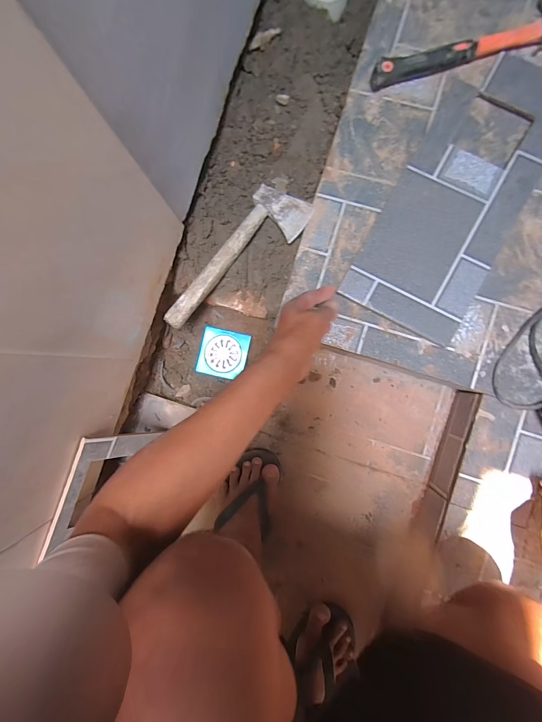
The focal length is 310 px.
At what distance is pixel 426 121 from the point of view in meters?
0.541

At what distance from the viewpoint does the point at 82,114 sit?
287 millimetres

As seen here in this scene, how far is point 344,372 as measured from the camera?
2.025ft

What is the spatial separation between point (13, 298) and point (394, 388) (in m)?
0.593

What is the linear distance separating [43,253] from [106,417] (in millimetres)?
292

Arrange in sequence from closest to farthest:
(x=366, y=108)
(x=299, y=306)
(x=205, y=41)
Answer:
(x=299, y=306) < (x=205, y=41) < (x=366, y=108)

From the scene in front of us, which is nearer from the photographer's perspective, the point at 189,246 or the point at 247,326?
the point at 189,246

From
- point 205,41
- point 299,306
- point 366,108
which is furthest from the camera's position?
point 366,108

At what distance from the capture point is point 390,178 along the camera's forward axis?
54.2 cm

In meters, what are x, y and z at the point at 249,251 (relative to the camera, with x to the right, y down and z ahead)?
(-0.040, -0.209, 0.582)

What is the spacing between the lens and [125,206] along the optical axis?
38.3 cm

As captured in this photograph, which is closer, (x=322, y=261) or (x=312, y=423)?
(x=322, y=261)

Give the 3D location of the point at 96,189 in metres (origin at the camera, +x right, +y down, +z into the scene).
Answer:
(-0.189, -0.185, 0.330)

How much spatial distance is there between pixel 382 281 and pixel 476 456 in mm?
332

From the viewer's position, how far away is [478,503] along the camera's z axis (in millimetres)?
515

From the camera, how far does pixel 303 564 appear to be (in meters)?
0.623

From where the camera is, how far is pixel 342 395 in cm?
61.8

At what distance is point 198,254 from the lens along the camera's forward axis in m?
0.583

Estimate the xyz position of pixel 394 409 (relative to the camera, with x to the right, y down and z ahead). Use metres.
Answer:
(0.244, 0.096, 0.605)

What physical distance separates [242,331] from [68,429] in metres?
0.359

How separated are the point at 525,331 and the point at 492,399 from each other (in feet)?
0.418

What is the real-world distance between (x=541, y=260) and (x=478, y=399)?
0.260 meters

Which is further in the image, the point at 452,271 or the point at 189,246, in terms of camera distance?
the point at 189,246
